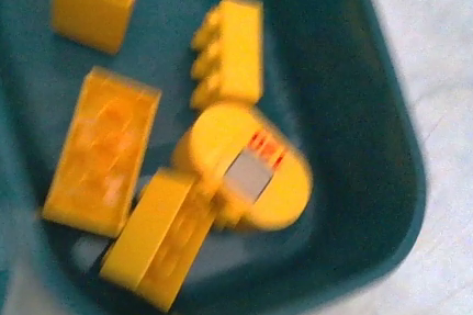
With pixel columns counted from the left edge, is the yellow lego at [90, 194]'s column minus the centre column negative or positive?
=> negative
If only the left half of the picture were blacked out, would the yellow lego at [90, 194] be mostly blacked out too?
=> yes
